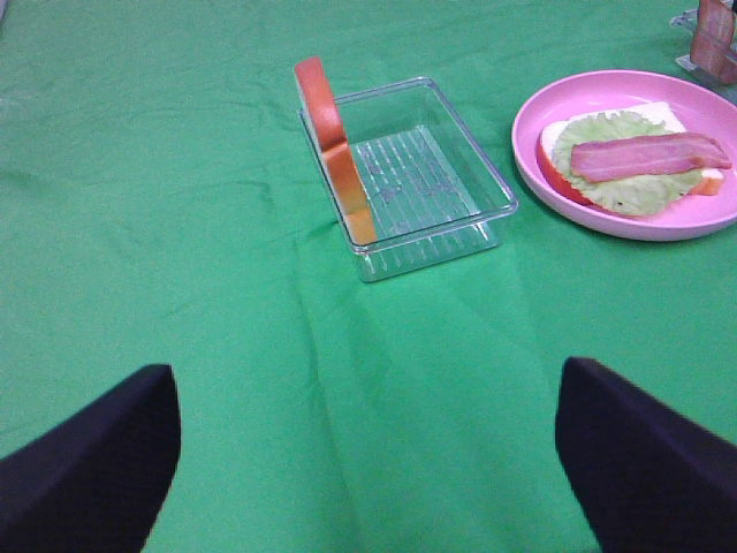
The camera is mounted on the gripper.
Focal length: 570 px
Looking through the camera, point x=539, y=304 is about 16.8 inches away.
Between point x=707, y=80 and point x=533, y=426, the one lying at greater depth is point x=707, y=80.
From point x=316, y=311 to point x=149, y=31 it is 20.3 inches.
Checking point x=149, y=31 against point x=377, y=229, the one with less depth is point x=377, y=229.
Of point x=316, y=311 and point x=578, y=466, the more remote from the camera is point x=316, y=311.
